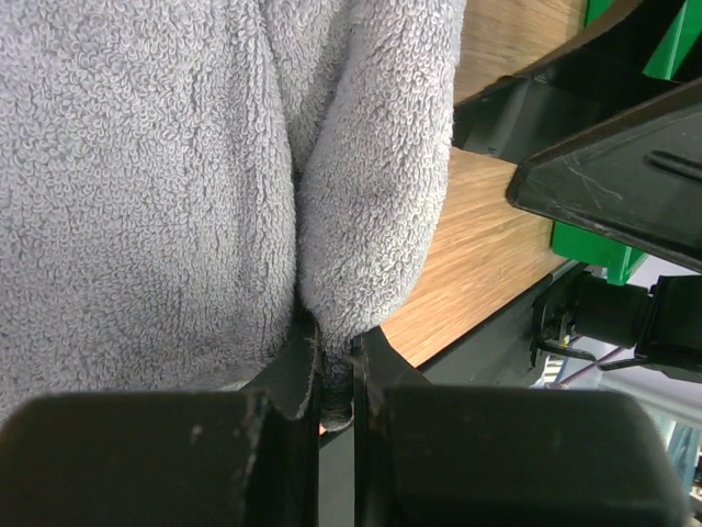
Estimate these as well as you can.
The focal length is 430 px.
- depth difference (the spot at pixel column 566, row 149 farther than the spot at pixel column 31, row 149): 1 inch
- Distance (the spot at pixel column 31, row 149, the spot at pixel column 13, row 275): 1 inch
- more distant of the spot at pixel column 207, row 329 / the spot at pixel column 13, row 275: The spot at pixel column 207, row 329
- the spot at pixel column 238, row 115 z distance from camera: 5 inches
